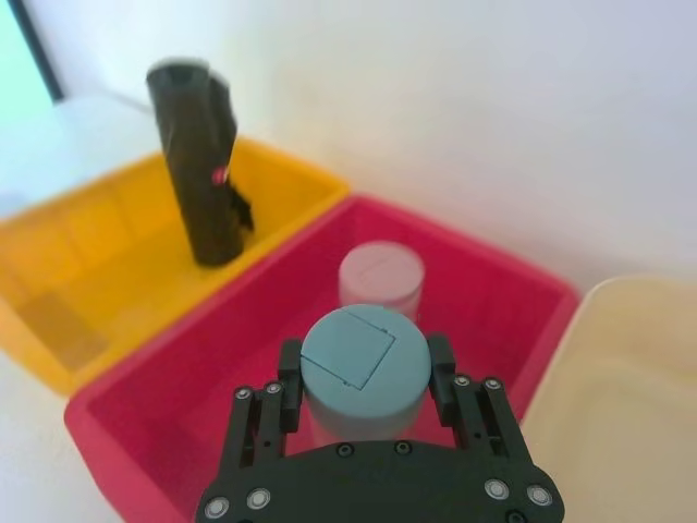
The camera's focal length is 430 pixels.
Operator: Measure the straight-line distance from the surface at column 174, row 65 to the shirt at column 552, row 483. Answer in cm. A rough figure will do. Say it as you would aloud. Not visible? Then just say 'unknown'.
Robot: unknown
Operator: Let me know the depth of the surface at column 245, row 457. Answer in cm. A rough figure will do. Say it as you would aloud.
Robot: Thirteen centimetres.
Operator: Compare the depth of the surface at column 86, row 451 and the surface at column 659, row 204. Which is farther?
Robot: The surface at column 659, row 204.
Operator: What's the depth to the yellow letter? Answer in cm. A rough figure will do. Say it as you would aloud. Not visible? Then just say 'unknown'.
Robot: unknown
